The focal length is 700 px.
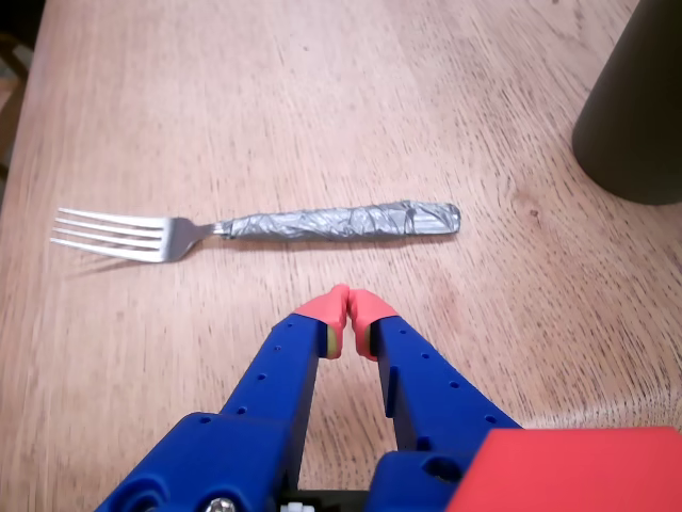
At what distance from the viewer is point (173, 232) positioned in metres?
0.303

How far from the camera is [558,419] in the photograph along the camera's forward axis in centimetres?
25.2

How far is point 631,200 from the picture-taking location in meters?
0.315

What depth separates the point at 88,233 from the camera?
31.1cm

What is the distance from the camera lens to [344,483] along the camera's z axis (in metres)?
0.240

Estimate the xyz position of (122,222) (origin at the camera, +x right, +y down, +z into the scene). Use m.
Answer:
(-0.111, -0.014, 0.313)

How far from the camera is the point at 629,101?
27.1cm

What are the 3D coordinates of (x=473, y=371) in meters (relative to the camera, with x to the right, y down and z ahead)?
(0.041, 0.045, 0.265)

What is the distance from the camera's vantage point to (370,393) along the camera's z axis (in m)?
0.261

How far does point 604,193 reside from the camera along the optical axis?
0.322 m

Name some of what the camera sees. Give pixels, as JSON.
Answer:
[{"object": "fork", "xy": [309, 223]}, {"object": "glass", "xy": [638, 108]}]
